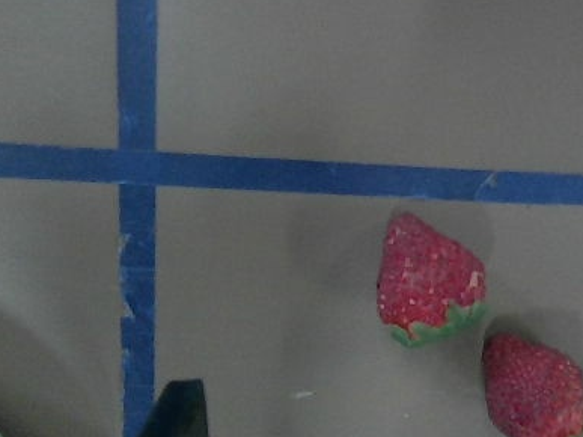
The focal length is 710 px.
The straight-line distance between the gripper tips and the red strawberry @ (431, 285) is 3.8 cm.
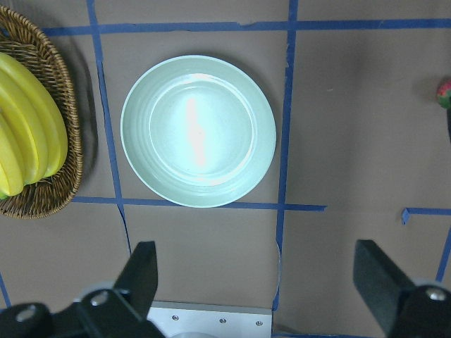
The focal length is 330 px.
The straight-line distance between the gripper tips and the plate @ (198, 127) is 28.7 cm.
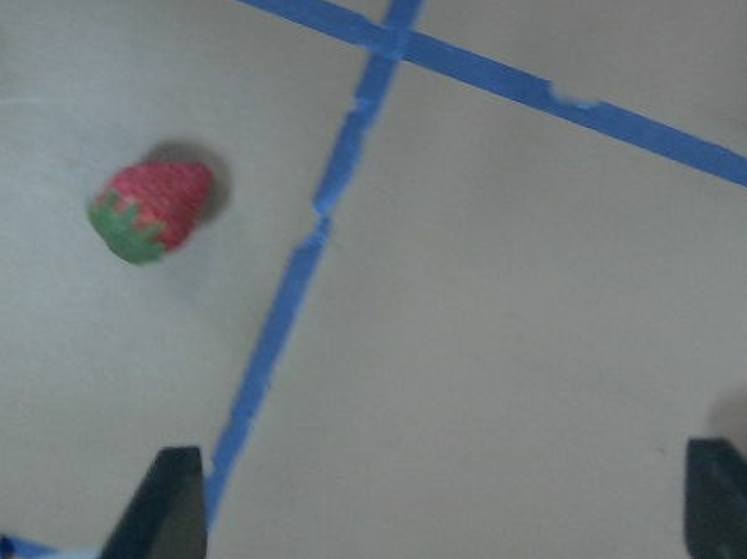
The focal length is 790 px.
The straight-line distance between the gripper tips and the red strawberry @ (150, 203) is 12.4 cm.
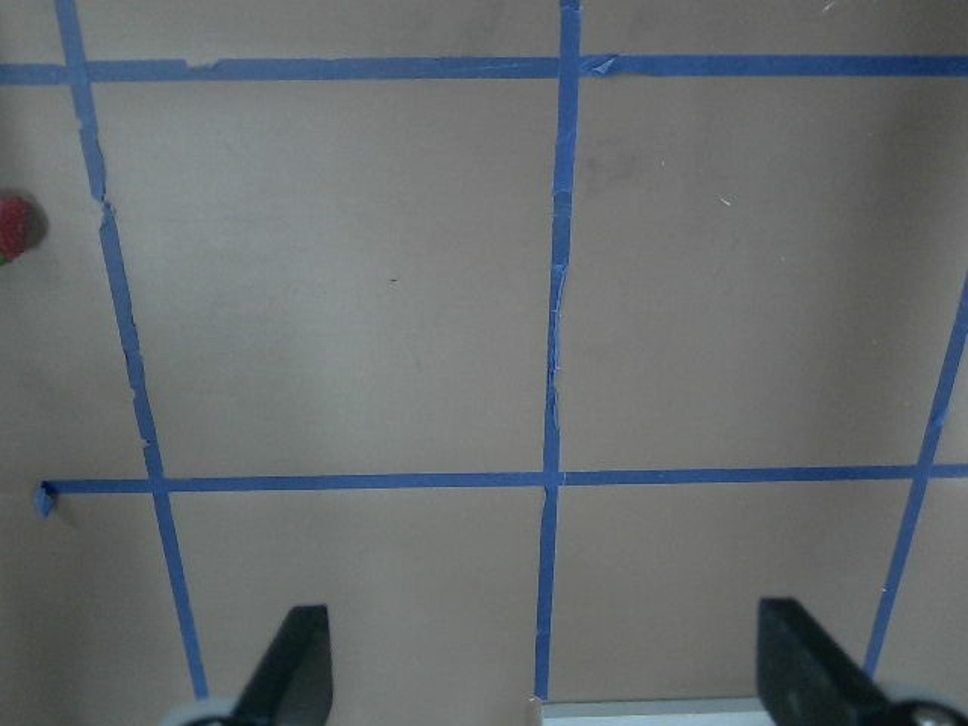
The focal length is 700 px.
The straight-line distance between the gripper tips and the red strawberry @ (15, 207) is 35.1 cm.
